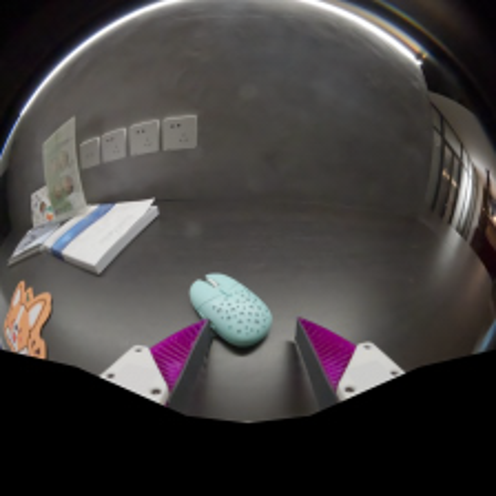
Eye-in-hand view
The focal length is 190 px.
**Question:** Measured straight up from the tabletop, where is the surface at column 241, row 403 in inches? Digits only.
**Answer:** 0.0

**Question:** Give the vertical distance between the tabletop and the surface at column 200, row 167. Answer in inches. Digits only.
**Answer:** 3.6

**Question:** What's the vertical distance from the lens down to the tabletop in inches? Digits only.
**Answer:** 7.3

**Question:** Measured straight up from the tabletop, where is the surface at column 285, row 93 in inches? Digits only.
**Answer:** 12.1

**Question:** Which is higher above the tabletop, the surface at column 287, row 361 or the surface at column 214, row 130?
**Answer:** surface at column 214, row 130

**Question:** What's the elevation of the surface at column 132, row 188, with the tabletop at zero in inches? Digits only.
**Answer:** 1.9

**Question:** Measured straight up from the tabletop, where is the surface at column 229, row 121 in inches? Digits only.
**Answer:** 8.5

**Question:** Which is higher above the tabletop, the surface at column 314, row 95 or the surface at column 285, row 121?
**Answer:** surface at column 314, row 95

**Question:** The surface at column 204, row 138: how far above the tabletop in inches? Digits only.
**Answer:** 6.7

